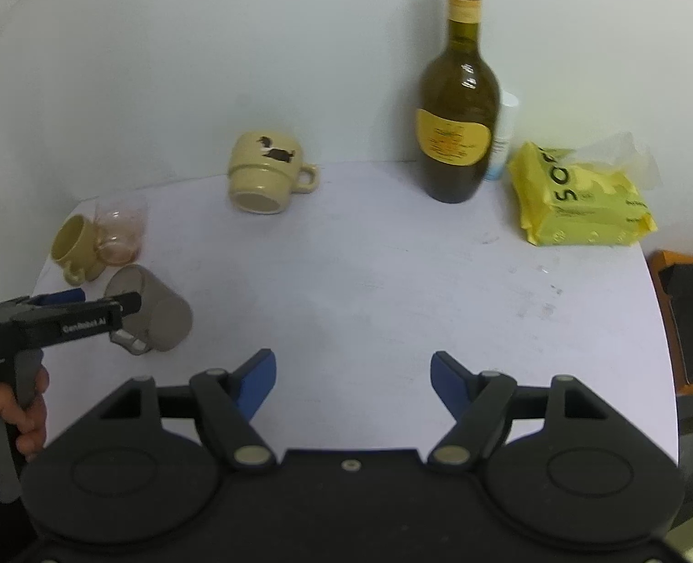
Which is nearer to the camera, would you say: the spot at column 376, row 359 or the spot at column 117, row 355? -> The spot at column 376, row 359
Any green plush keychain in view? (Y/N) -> N
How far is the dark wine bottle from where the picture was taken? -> 10.9 in
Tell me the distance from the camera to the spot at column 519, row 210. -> 14.9 in
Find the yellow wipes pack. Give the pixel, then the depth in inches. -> column 577, row 198, 11.0 in
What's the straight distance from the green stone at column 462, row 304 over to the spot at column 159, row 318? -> No green stone in view
